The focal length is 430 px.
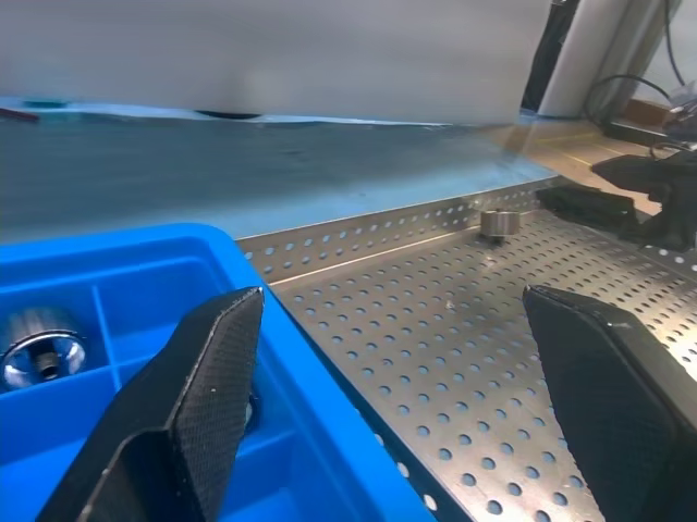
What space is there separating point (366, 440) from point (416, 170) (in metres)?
0.43

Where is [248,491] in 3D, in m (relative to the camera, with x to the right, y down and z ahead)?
(-0.035, 0.081, 0.151)

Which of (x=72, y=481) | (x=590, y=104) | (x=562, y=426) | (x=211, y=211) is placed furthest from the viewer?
(x=590, y=104)

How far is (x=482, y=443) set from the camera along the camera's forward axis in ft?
0.68

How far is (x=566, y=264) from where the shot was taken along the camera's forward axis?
15.00 inches

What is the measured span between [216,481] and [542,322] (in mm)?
74

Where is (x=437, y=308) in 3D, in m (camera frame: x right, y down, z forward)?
(0.062, 0.030, 0.295)

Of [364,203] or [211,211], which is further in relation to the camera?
[364,203]

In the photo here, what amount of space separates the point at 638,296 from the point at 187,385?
39.3cm

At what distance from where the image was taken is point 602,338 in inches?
2.88

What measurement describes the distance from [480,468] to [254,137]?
1.499ft

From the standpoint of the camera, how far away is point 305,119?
624 millimetres

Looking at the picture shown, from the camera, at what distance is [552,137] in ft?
2.64

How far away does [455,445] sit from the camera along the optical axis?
20.3cm

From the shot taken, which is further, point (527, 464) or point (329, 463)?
point (527, 464)

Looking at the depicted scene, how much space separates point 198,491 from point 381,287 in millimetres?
247

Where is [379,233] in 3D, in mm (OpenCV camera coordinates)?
(25, -25, 332)

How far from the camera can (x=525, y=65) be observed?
29.94 inches

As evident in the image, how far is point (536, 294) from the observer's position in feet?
0.32

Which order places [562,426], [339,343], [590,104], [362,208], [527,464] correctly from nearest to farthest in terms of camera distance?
[562,426], [527,464], [339,343], [362,208], [590,104]

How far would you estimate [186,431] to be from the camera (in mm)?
62

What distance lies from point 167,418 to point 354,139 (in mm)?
565

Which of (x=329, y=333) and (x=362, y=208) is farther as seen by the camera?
(x=362, y=208)
